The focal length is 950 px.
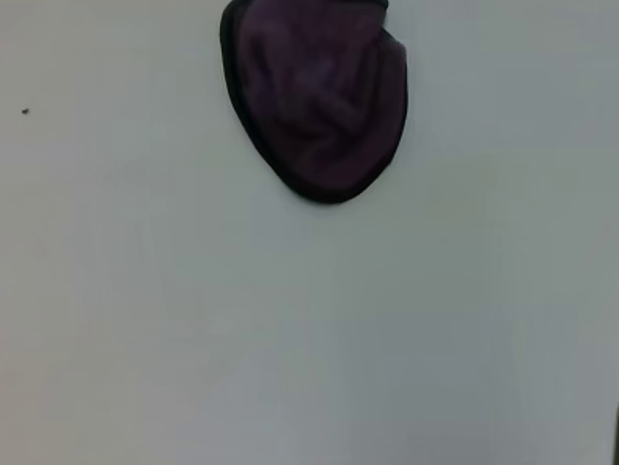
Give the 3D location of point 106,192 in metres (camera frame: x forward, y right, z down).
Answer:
(0.562, -0.117, -0.023)

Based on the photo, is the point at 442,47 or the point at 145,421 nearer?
the point at 145,421

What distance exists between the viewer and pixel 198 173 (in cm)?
56.8

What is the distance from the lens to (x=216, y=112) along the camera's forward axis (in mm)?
589

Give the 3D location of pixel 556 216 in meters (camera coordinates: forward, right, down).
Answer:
(0.555, 0.145, -0.010)

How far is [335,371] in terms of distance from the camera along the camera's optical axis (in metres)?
0.51

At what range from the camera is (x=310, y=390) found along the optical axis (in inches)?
19.85

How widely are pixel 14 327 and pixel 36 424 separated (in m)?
0.06

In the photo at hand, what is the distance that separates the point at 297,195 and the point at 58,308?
0.15 metres

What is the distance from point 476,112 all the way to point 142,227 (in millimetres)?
216

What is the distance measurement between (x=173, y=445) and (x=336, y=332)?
10.2 cm

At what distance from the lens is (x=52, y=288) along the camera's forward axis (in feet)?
1.75

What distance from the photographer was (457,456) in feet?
1.60

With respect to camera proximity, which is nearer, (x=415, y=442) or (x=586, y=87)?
(x=415, y=442)

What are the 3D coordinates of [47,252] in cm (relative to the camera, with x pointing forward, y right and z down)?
(54.4, -14.5, 1.1)

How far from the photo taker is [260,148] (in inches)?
22.64

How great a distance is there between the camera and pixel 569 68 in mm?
608

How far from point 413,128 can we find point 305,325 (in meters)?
0.15

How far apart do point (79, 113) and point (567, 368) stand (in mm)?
323

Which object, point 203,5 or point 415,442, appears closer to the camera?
point 415,442

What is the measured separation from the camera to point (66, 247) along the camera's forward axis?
54.6 cm
